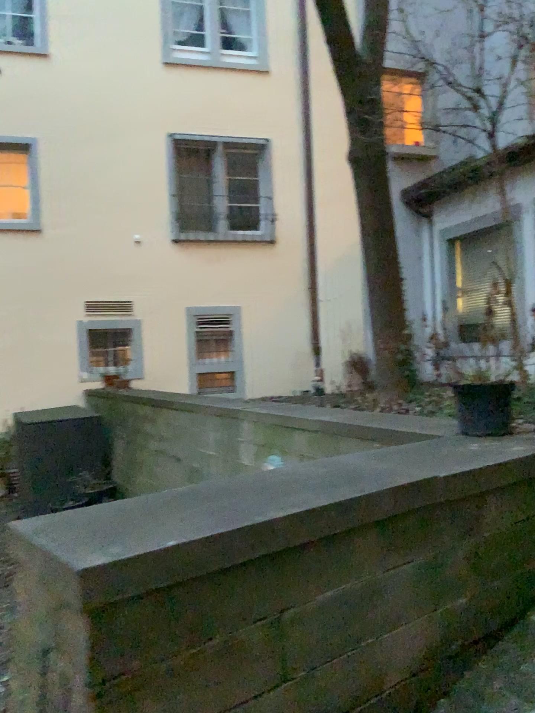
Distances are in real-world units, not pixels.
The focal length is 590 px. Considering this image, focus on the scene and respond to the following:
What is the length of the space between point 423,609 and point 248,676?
641 mm

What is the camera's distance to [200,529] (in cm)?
127

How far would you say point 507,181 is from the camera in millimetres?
4551

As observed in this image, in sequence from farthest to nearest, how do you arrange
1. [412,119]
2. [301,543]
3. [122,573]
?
1. [412,119]
2. [301,543]
3. [122,573]

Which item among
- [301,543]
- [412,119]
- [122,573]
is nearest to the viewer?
[122,573]

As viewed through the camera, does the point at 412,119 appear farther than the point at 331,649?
Yes

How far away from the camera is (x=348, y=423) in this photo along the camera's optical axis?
320 cm

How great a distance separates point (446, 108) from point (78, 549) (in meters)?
4.42

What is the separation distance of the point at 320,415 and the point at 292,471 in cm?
167

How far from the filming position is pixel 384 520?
1643 millimetres

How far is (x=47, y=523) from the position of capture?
1337 mm

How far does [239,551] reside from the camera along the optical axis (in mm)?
1334

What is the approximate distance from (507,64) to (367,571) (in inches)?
152

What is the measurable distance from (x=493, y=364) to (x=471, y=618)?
1.12 metres

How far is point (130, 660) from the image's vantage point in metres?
1.17

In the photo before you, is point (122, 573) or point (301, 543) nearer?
point (122, 573)

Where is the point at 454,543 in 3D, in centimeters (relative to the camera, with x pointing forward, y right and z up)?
(183, 59, -61)

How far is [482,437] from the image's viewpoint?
246 centimetres

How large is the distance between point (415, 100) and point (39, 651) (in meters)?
4.44

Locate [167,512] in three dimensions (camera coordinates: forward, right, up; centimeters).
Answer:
(143, -24, -40)

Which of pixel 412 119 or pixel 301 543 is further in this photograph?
pixel 412 119

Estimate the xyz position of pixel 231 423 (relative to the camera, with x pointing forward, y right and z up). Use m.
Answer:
(4.32, -0.26, -0.55)

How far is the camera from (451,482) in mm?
1825
